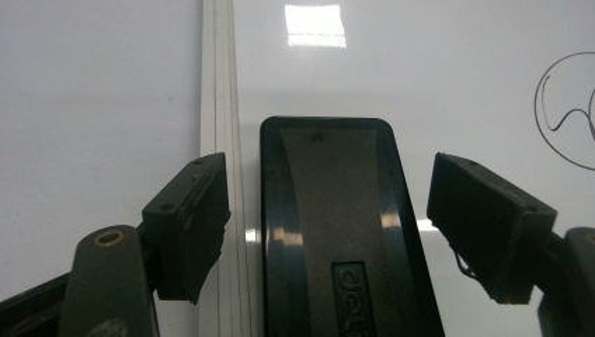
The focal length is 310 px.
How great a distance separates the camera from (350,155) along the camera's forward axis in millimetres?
107

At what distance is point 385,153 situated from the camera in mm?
109

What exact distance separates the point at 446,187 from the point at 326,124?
0.152 ft

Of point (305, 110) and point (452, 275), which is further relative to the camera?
point (305, 110)

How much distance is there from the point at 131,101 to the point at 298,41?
0.096 m

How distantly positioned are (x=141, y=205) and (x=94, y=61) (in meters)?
0.090

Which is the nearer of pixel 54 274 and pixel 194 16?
pixel 54 274

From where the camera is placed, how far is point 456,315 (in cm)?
12.0

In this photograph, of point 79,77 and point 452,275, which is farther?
point 79,77

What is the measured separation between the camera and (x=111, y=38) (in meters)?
0.170

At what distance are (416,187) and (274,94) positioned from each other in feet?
0.272

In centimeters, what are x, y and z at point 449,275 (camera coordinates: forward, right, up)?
(12.7, 6.4, -4.5)

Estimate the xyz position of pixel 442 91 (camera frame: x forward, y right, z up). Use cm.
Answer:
(17.3, 8.3, 4.4)

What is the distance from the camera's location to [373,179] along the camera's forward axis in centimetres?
10.4

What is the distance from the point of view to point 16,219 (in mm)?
119

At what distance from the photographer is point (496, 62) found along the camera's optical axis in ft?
0.623

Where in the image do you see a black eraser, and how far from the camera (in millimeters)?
[330,232], 93 millimeters

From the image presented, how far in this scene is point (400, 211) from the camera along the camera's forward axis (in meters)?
0.099
